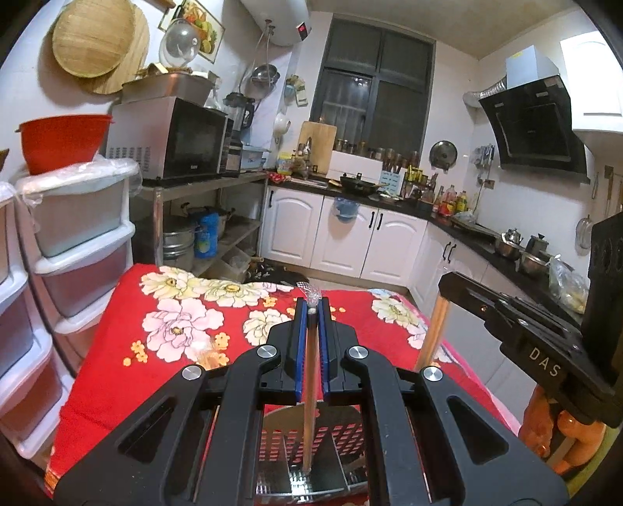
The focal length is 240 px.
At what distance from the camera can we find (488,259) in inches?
35.49

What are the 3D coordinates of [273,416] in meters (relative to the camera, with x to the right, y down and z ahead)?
(-0.032, 0.145, 0.168)

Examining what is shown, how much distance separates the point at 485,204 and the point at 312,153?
1609 millimetres

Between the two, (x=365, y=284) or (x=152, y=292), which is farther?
(x=365, y=284)

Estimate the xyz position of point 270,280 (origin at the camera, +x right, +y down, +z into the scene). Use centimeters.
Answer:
(-29.5, 23.7, 174.0)

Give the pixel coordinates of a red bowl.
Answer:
(62,140)

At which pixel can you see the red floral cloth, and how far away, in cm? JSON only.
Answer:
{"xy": [183, 323], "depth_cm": 40.2}

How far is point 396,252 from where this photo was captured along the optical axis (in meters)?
1.783

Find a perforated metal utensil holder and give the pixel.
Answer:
[323, 466]

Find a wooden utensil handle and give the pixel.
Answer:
(310,393)

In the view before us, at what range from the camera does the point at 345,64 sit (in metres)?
1.914

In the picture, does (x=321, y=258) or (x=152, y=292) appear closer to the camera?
(x=152, y=292)

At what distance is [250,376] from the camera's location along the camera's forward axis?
0.211 ft

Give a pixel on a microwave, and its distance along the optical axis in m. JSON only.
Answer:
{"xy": [175, 140], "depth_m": 0.595}

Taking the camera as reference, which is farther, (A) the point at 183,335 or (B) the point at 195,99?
(B) the point at 195,99

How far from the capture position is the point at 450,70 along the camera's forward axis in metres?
1.680

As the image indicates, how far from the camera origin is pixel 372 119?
207.5 centimetres

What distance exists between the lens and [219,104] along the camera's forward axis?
113.1 cm

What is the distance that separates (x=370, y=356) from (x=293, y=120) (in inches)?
90.37

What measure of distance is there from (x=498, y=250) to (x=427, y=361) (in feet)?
3.586

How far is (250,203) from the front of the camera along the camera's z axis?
1.738m

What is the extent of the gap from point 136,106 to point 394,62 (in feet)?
8.098
